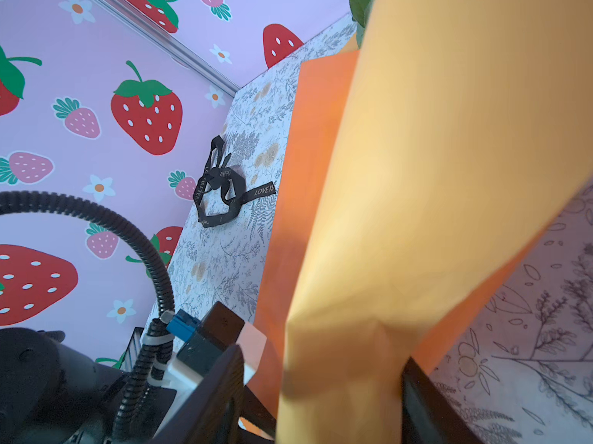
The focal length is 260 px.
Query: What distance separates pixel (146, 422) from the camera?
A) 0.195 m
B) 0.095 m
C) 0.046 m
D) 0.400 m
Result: A
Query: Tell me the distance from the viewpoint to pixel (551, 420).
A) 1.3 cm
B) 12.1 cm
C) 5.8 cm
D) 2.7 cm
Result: B
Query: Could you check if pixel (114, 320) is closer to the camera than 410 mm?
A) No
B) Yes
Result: A
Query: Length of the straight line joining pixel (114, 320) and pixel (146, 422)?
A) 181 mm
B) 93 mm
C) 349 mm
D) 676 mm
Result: D
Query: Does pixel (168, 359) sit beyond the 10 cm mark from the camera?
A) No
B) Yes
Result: B
